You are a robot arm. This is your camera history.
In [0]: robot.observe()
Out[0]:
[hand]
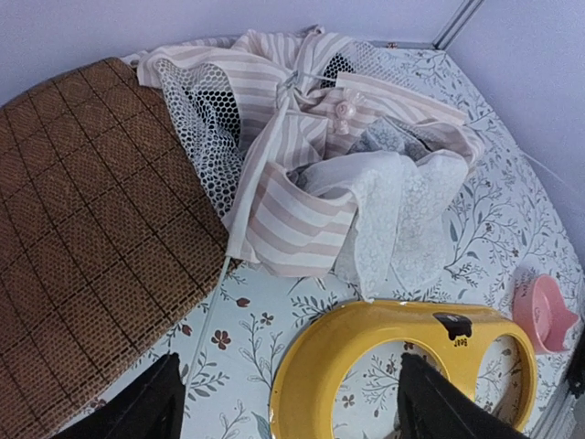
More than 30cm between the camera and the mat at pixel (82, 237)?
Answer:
no
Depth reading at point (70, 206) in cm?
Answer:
approximately 21.0cm
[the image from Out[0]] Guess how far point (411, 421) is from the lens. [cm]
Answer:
approximately 7.8cm
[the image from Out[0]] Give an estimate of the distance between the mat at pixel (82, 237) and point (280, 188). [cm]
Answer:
approximately 15.8cm
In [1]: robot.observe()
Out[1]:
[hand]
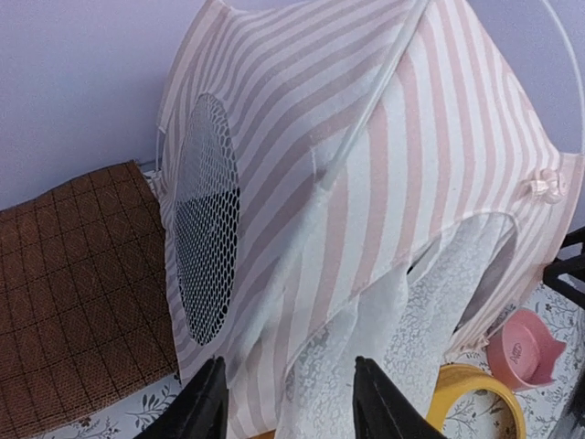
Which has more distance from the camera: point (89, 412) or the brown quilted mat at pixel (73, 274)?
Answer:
the brown quilted mat at pixel (73, 274)
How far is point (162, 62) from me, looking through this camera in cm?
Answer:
approximately 38.7cm
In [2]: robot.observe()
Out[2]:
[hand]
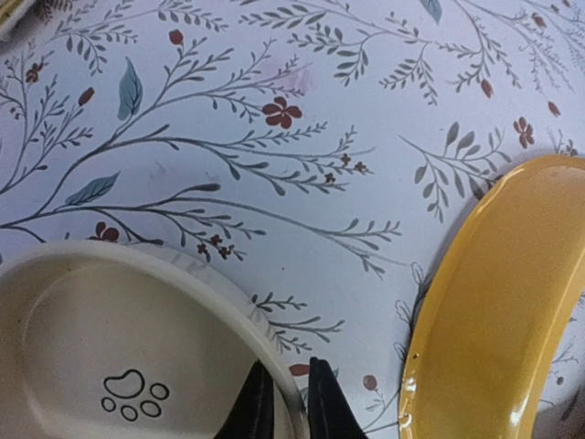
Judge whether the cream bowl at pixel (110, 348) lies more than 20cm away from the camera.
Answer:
no
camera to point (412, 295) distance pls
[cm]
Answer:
approximately 11.8cm
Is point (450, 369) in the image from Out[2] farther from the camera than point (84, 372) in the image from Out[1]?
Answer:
no
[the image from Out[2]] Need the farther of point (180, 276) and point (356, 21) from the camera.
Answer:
point (356, 21)
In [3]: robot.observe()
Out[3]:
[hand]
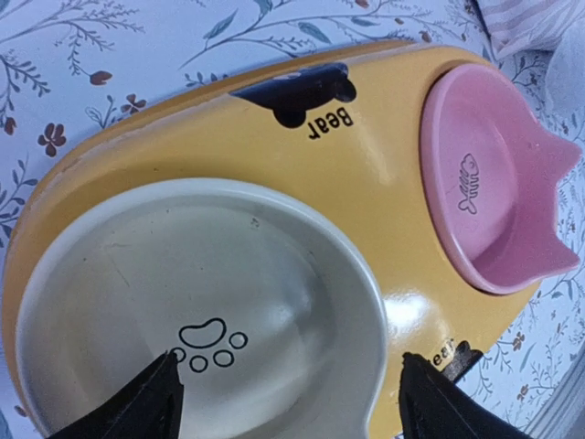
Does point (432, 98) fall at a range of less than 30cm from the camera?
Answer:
yes
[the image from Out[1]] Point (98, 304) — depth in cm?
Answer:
approximately 30.6cm
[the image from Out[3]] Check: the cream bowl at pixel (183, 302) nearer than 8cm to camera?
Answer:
no
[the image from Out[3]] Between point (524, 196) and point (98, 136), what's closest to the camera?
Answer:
point (98, 136)
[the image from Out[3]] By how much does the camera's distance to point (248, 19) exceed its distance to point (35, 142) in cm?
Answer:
approximately 3.7cm
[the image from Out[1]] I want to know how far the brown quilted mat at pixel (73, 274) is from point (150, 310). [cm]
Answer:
approximately 11.2cm
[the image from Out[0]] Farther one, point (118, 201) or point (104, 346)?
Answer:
point (118, 201)
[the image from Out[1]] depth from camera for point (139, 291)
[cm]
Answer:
approximately 33.4cm
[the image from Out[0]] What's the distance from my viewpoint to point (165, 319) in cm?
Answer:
approximately 20.0cm
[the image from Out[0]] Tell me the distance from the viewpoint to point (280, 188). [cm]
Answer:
approximately 21.1cm
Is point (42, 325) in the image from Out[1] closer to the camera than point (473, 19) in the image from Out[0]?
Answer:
yes
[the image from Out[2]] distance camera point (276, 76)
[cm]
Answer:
approximately 12.3cm
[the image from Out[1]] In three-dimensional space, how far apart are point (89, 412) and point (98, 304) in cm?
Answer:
approximately 12.6cm
